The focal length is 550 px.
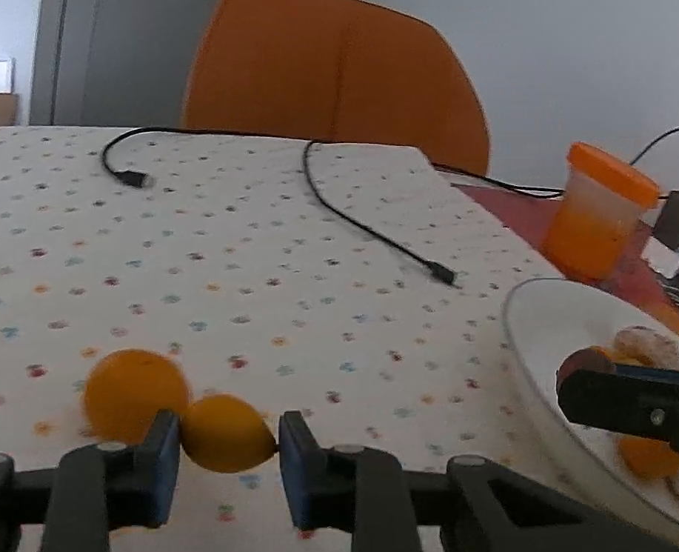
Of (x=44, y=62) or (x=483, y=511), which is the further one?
(x=44, y=62)

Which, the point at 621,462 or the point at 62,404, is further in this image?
the point at 621,462

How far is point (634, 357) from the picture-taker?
12.19 inches

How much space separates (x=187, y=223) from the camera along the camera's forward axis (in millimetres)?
329

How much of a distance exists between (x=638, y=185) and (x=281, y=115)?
431mm

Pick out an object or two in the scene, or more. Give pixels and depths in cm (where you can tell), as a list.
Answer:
- plate (535, 333): 30.3 cm
- small orange fruit (228, 434): 13.6 cm
- big orange (135, 396): 16.7 cm
- orange cup (598, 221): 46.9 cm
- orange chair (335, 73): 73.1 cm
- black cable (379, 235)

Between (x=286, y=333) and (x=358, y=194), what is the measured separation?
208 mm

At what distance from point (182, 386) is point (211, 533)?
0.052 metres

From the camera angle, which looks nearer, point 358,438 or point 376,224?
point 358,438

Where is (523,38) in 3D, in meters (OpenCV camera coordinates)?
(0.403, -0.489, 1.040)

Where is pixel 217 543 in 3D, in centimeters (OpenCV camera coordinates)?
(-3.7, 8.7, 16.0)

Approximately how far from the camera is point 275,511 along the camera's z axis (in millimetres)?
180

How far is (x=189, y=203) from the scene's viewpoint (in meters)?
0.350

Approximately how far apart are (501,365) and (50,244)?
26.1 cm

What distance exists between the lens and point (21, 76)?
1.289 meters

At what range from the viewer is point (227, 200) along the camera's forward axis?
0.372 m

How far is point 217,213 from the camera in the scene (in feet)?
1.151

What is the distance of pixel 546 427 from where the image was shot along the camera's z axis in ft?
0.749
